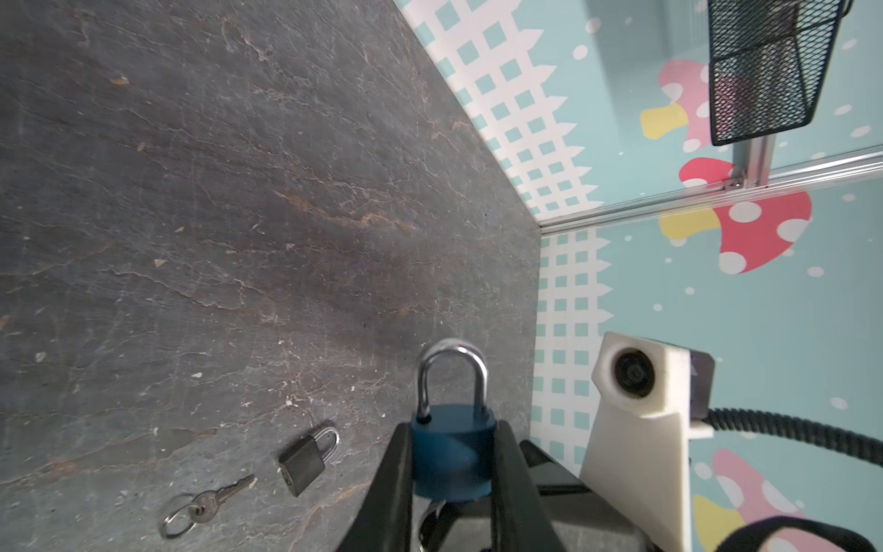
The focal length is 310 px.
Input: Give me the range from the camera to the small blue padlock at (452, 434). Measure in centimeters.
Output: About 8.4 cm
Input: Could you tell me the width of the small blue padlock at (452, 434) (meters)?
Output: About 0.024 m
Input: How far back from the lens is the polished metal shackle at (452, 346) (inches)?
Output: About 3.6 in
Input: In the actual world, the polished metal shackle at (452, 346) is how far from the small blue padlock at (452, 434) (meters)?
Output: About 0.022 m
